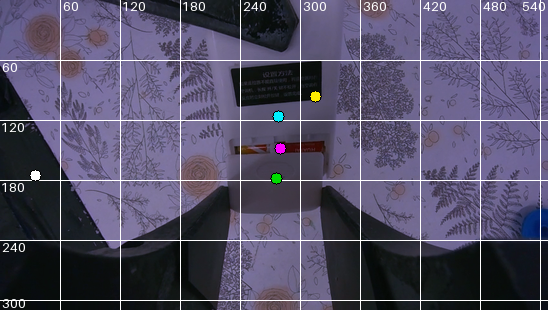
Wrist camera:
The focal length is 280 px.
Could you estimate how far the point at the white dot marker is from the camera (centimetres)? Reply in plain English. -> The distance between the camera and the point at the white dot marker comes out to 27.6 cm.
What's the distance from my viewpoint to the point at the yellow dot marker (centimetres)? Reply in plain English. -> The point at the yellow dot marker lies at roughly 11.8 cm from the camera.
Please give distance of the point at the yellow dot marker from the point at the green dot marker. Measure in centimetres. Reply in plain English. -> Going straight from the point at the yellow dot marker to the point at the green dot marker covers 4.6 cm.
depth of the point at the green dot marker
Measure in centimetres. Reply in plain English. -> In this image, the depth of the point at the green dot marker is roughly 14.1 cm.
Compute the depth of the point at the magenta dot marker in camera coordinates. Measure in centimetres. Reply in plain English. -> The depth at the point at the magenta dot marker is 13.5 cm.
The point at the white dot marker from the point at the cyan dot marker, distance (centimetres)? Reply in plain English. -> The distance of the point at the white dot marker from the point at the cyan dot marker is about 28.8 cm.
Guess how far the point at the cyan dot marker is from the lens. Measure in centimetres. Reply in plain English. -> The range from the camera to the point at the cyan dot marker is 12.4 cm.
